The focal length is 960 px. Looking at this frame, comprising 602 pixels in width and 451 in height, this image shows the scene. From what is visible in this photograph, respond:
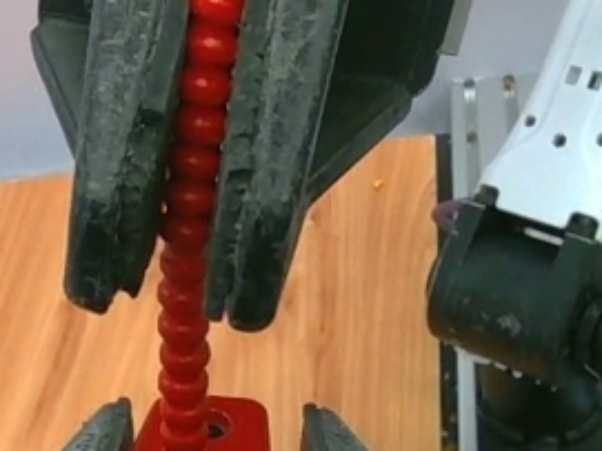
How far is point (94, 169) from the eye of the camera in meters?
0.077

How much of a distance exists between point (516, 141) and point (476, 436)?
177 mm

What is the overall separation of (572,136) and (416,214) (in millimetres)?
246

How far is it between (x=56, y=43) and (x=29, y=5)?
0.656 meters

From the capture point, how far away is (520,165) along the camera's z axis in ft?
1.478

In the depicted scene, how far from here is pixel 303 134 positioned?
0.080 m

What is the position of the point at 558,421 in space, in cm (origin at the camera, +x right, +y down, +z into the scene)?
(13.6, 10.5, 51.5)

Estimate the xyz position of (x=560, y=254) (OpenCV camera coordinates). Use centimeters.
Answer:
(11.3, 1.4, 43.3)

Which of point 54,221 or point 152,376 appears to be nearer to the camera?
point 152,376

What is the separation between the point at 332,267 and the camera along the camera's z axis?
661 millimetres

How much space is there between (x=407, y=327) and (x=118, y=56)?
544 millimetres

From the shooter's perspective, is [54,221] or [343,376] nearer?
[343,376]

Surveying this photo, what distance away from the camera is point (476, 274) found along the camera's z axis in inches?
17.69

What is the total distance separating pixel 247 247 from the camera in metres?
0.078

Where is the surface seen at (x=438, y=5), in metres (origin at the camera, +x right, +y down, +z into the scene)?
(0.021, -0.033, 0.151)

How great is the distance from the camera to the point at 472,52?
0.772m

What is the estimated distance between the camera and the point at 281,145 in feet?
0.260

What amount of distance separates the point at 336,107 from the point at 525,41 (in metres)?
0.653

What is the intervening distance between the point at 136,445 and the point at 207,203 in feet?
0.159

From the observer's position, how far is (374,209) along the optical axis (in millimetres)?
695
